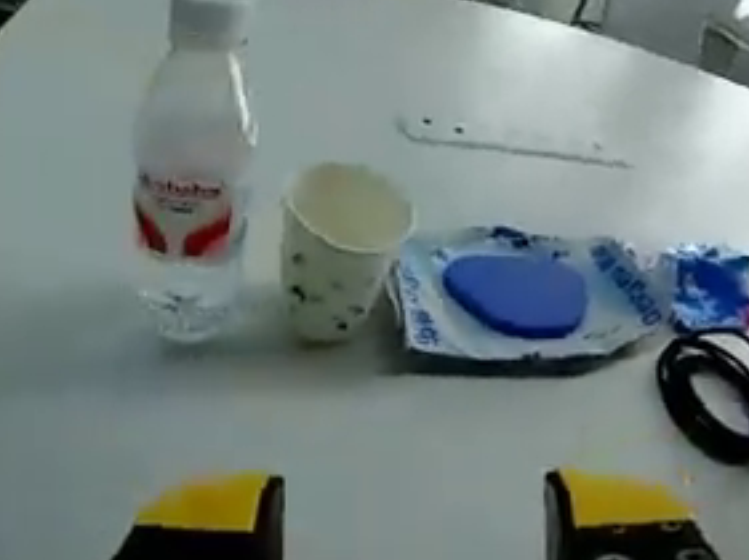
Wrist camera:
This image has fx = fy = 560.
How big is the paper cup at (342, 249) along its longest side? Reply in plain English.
My estimate is 0.095 meters.
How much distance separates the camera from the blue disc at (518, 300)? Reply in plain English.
I'd say 0.363 meters.
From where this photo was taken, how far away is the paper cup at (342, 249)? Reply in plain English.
The depth is 0.250 meters.
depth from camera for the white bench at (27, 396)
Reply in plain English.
It's roughly 0.217 meters from the lens.
